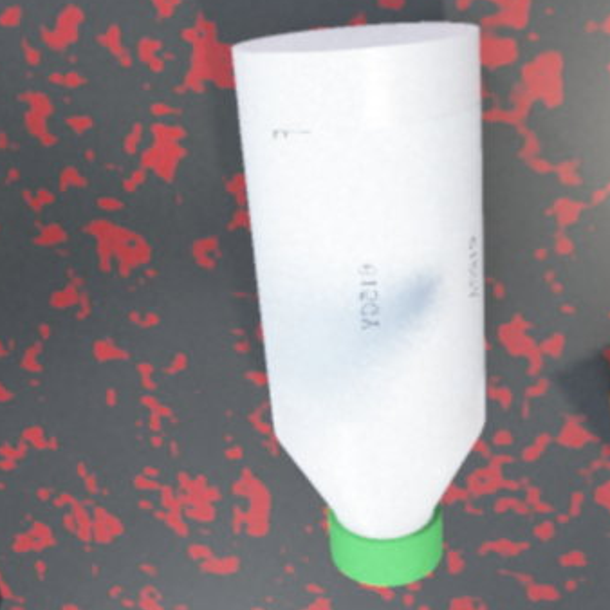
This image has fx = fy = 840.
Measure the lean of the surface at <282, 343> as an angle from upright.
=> about 48°
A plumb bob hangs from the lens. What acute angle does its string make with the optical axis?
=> about 27°
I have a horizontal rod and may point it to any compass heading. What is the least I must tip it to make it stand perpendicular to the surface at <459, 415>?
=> about 35°
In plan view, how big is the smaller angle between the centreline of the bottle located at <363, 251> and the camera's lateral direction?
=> about 85°
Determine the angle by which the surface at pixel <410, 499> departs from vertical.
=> about 51°
